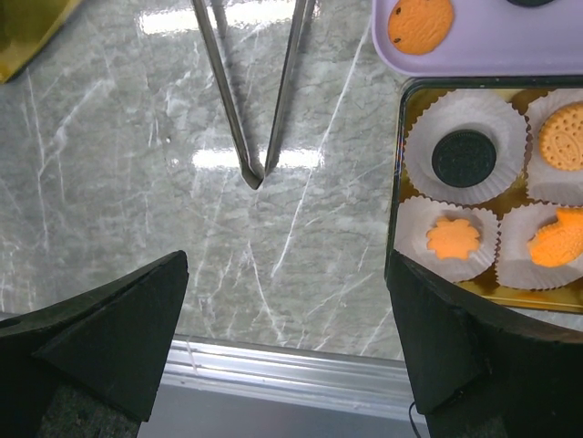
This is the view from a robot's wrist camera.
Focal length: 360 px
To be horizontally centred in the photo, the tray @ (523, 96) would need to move left.
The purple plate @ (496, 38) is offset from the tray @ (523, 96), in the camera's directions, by 1.7 cm to the left, 4.1 cm up and 0.2 cm forward.
